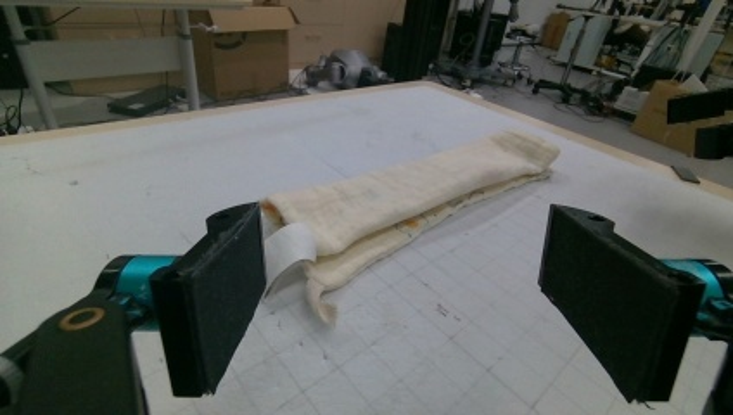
### I need the actual distance from point (232,284) to point (68,163), not the on-screen one.
a. 632 mm
b. 322 mm
b. 322 mm

### Say the depth of point (68,163).
a. 144 mm
b. 309 mm
c. 67 mm
d. 665 mm
b. 309 mm

### Checking: how far is point (645,343) from point (83,246)?
a. 279 mm
b. 134 mm
a. 279 mm

### Tell me the distance from the viewpoint to point (246,19).
a. 4123 mm
b. 2142 mm
b. 2142 mm

### Distance, point (417,268) to point (528,370)?
a. 285 mm
b. 157 mm
c. 86 mm
c. 86 mm

### What distance separates point (232,284) from the camera?
a. 160 mm
b. 637 mm
c. 319 mm
d. 80 mm
d. 80 mm

### Is the camera closer to point (528,370) than to point (645,343)?
a. Yes
b. No
b. No

